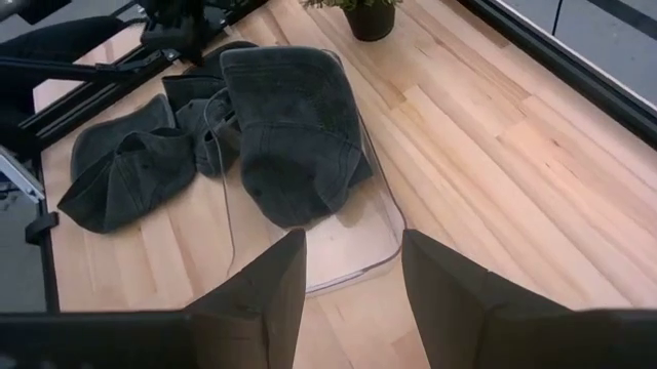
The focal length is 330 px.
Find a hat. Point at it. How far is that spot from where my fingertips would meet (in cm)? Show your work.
Where the fingertips would meet: at (358, 244), depth ≈ 10.9 cm
Hat: at (304, 163), depth ≈ 36.8 cm
Ahead = object depth - fingertip depth = 36.8 - 10.9 = 25.9 cm
Right of the fingertips ≈ -3.4 cm
Down from the fingertips ≈ -4.5 cm
Total distance = √(ahead² + right² + down²) = √(25.9² + (-3.4)² + (-4.5)²) = 26.5 cm
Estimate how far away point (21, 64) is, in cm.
50.2
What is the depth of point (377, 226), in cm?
39.5
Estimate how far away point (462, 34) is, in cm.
46.9
